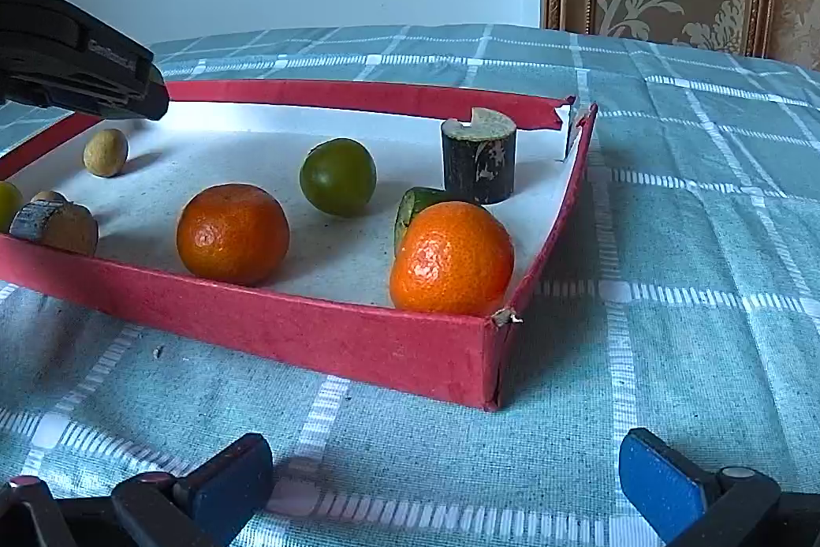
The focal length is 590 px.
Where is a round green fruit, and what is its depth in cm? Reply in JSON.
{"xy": [339, 177], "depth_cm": 24.9}
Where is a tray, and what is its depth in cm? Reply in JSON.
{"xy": [296, 328], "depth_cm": 17.2}
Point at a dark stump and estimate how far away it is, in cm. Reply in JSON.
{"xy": [478, 159], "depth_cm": 25.7}
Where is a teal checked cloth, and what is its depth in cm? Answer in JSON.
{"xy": [769, 289], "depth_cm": 22.2}
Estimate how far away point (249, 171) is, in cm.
30.5
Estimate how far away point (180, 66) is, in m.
0.517
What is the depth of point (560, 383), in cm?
18.2
